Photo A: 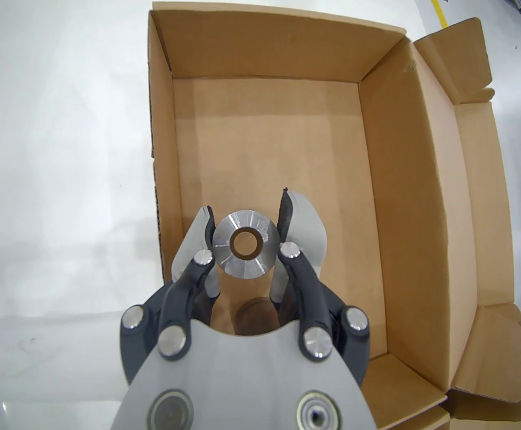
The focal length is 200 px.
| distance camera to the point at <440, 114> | 18 centimetres |
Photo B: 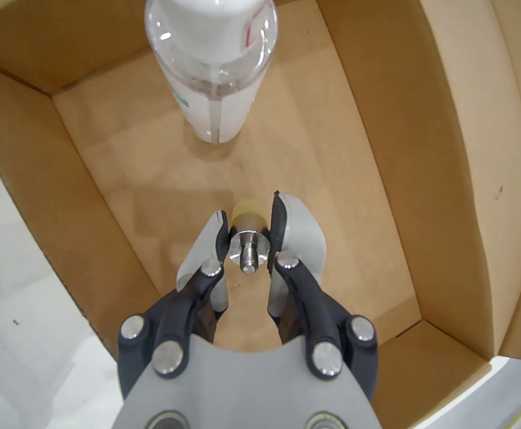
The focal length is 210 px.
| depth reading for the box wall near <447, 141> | 12 centimetres |
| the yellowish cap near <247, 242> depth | 11 centimetres |
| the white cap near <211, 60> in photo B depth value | 6 centimetres |
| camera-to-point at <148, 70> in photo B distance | 14 centimetres |
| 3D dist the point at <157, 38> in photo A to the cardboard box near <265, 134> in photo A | 11 centimetres |
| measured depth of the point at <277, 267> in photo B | 9 centimetres |
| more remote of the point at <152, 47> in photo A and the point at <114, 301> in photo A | the point at <114, 301> in photo A |
